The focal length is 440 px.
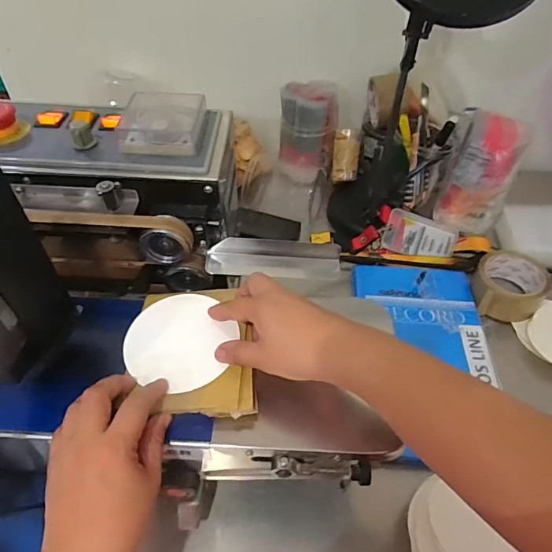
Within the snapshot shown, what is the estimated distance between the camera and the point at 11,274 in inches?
11.97

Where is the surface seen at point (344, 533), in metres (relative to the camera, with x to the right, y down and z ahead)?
(0.070, 0.260, 0.447)

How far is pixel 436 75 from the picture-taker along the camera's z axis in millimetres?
734

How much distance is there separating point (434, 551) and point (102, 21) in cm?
95.7

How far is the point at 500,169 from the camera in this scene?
0.622m

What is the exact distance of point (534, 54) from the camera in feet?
2.418

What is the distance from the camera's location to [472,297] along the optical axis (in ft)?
2.132

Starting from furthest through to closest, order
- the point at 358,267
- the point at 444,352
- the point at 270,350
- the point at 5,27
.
the point at 5,27
the point at 358,267
the point at 444,352
the point at 270,350

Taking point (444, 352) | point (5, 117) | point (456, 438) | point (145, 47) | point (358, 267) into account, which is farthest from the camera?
point (145, 47)

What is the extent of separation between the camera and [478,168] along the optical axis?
635 millimetres

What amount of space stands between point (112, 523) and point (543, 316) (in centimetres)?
58.3

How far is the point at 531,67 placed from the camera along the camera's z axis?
2.458ft

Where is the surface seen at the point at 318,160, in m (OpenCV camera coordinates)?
(0.076, -0.206, 0.787)

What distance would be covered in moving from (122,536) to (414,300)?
46.4 centimetres

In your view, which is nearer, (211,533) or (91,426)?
(91,426)

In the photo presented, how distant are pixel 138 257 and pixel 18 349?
0.138 metres

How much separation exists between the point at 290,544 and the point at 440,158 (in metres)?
0.557

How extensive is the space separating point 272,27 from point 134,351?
2.449ft

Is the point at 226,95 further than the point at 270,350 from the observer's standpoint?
Yes

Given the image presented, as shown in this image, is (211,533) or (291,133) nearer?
(211,533)

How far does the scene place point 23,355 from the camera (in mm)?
330

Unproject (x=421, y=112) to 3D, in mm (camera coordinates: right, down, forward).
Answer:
(229, -257, 694)

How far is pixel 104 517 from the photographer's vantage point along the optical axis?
274mm
